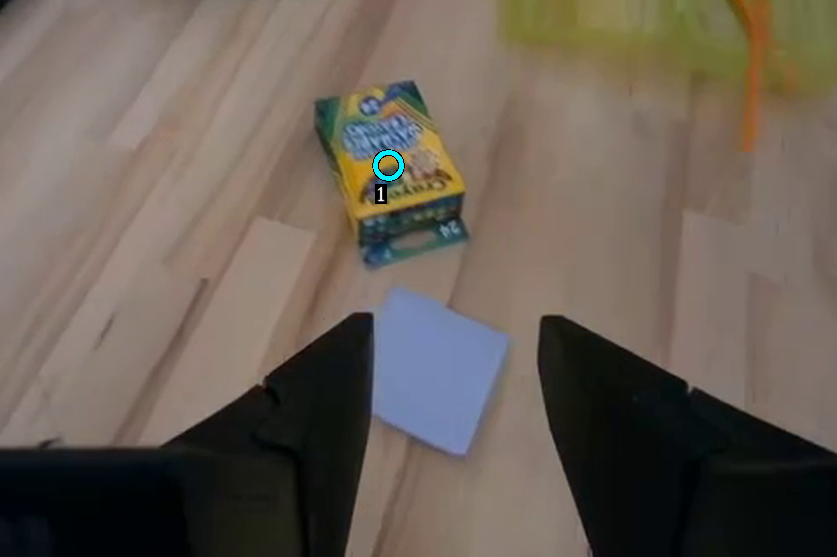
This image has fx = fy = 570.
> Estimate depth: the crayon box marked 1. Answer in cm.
36.5 cm
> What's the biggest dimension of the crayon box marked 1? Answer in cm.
11.9 cm
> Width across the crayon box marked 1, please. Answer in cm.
7.4 cm
